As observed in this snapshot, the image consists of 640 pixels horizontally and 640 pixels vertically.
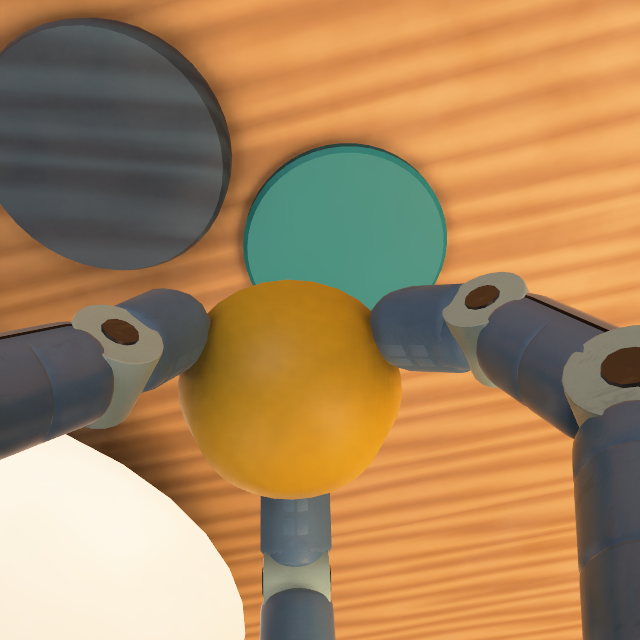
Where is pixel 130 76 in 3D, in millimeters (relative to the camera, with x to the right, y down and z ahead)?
(-68, -87, 200)

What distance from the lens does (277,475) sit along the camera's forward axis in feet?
0.388

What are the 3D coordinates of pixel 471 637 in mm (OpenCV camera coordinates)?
(110, 231, 409)

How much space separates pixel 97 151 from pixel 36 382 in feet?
0.511

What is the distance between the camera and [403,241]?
24.5cm

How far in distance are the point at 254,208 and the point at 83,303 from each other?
0.096 metres

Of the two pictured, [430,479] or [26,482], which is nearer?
[26,482]

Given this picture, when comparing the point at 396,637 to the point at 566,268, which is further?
the point at 396,637

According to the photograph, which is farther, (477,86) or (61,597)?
(61,597)

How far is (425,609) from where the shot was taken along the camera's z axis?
0.390 metres

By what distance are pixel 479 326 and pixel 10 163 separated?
7.67 inches

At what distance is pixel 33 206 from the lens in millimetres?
222

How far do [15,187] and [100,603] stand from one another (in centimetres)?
19.4

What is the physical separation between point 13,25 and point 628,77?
23.6 cm

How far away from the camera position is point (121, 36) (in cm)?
19.5

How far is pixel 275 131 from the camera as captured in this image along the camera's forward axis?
22.8 centimetres

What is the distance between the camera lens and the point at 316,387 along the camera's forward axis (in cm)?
11.1

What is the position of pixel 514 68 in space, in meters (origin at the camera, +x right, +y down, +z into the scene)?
(0.076, -0.098, 0.219)

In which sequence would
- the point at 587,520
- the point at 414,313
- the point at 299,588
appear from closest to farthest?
the point at 587,520
the point at 414,313
the point at 299,588

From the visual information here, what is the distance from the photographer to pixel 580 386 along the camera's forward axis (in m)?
0.076

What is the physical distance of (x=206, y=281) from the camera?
26.0 centimetres

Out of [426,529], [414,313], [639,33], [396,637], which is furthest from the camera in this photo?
[396,637]

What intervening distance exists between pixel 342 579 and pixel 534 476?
0.142 m
